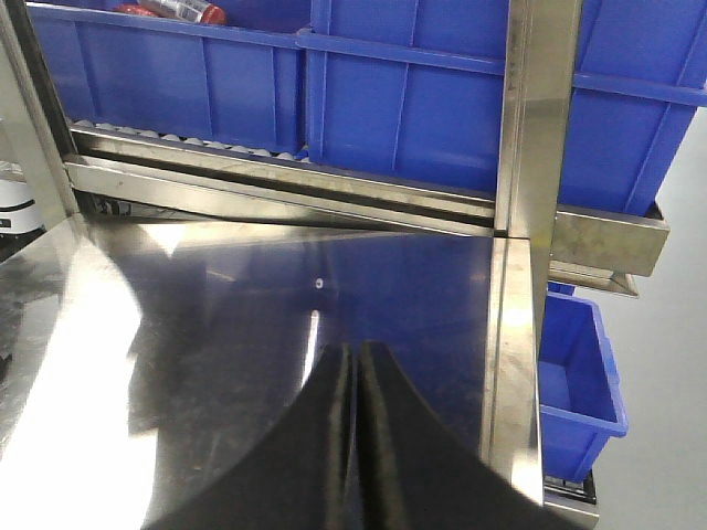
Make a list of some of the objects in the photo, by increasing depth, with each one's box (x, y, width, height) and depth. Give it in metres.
blue plastic bin: [298, 0, 409, 215], 0.662 m
blue plastic bin: [30, 3, 274, 149], 0.763 m
blue plastic bin: [539, 294, 88, 187], 1.099 m

